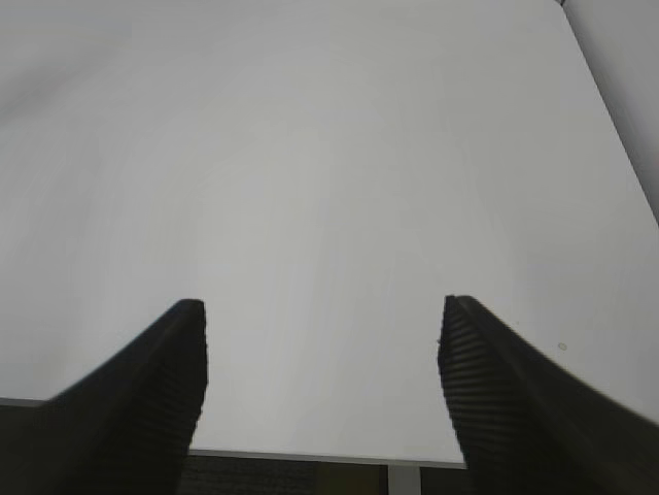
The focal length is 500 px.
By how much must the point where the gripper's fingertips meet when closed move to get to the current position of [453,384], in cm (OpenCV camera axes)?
(2.7, 0.8, -1.2)

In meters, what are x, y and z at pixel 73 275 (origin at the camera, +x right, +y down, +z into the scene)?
(-0.188, 0.034, 0.370)

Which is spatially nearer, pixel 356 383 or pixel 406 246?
pixel 356 383

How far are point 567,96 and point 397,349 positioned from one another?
12.54 inches

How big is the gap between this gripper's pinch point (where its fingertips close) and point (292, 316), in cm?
23.3

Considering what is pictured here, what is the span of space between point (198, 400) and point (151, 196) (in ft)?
1.09

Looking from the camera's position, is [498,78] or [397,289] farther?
[498,78]

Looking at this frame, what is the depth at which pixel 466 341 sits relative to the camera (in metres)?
0.10

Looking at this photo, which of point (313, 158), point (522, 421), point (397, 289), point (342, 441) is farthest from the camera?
point (313, 158)

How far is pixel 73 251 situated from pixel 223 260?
11.4 cm

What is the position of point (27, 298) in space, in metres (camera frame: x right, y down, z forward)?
(-0.215, 0.049, 0.359)

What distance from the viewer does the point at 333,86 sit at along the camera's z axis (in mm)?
504

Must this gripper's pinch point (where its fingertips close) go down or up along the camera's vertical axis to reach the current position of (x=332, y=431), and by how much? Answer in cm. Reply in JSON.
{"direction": "down", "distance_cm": 9.6}

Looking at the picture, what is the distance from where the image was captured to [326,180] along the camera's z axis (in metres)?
0.43

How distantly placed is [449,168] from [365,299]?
14.9 cm

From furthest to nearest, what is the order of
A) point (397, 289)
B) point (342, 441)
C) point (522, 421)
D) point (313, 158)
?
1. point (313, 158)
2. point (397, 289)
3. point (342, 441)
4. point (522, 421)

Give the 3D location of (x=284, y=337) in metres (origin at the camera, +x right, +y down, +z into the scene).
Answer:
(-0.032, 0.073, 0.341)

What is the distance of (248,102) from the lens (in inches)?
19.23

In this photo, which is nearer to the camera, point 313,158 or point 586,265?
point 586,265

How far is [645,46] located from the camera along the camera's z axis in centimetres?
44.8

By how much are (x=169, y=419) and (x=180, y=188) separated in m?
0.35

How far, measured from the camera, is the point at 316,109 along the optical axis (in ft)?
1.58

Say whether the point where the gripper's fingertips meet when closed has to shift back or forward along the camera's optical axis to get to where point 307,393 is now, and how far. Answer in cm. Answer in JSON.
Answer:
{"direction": "forward", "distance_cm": 19.7}

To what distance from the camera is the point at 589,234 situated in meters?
0.39

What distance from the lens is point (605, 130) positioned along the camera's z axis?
18.20 inches

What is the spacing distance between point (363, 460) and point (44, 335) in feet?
0.74

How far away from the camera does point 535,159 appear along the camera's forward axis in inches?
17.32
